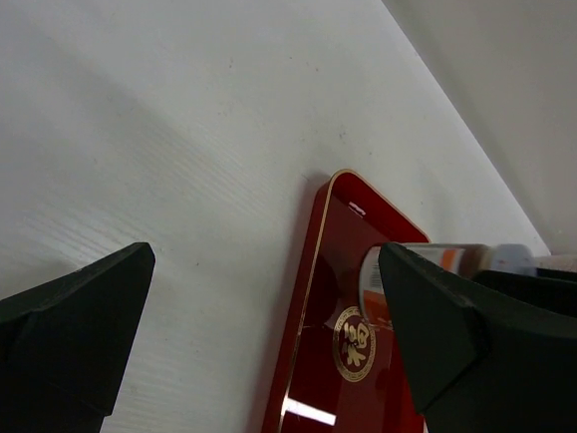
* **the red tray near 338,389 L-R distance from jaws:** right: 49 mm
* **camera-to-red tray near 338,389 distance:** 279 mm
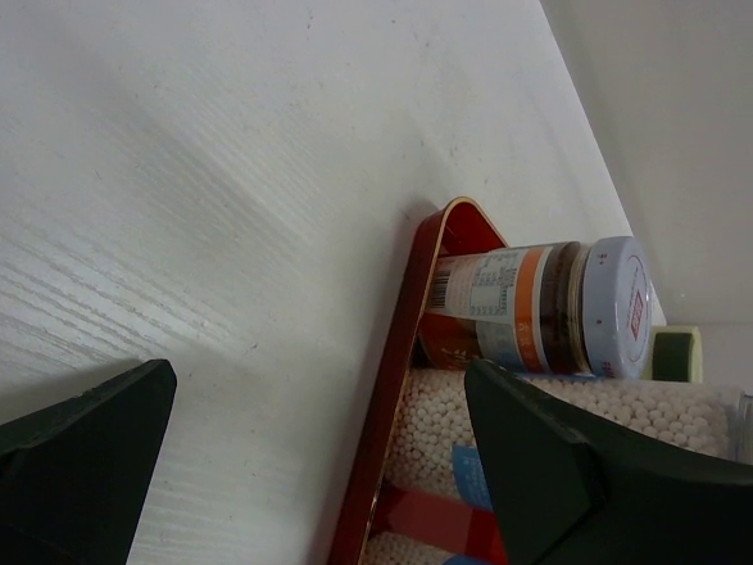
* **the red tray near 461,230 L-R distance from jaws:** right: 76 mm
* **camera-to-red tray near 461,230 distance:** 278 mm
